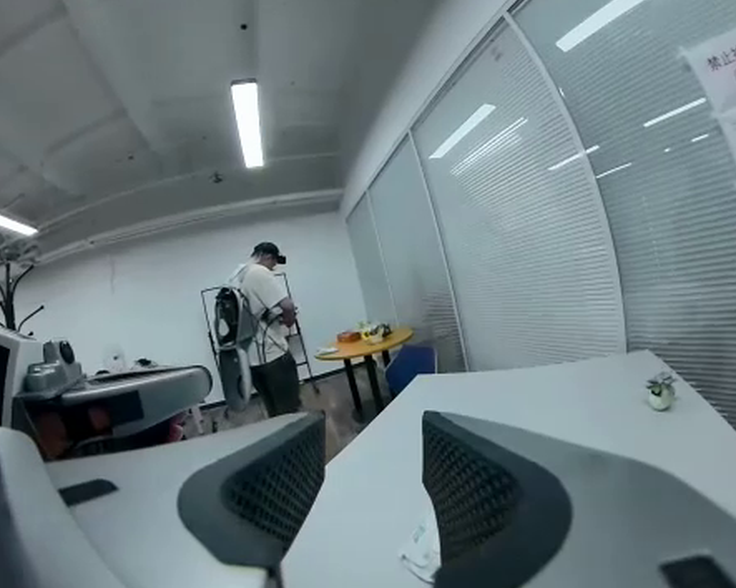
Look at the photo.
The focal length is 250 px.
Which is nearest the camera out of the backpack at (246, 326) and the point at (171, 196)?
backpack at (246, 326)

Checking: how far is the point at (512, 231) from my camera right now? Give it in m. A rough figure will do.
1.3

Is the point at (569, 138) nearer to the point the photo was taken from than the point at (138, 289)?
yes

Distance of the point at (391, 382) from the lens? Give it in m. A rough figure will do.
1.6

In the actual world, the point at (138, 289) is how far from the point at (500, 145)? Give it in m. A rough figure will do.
5.0

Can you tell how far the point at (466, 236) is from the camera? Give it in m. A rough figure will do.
1.6

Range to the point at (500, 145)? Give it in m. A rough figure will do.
1.2

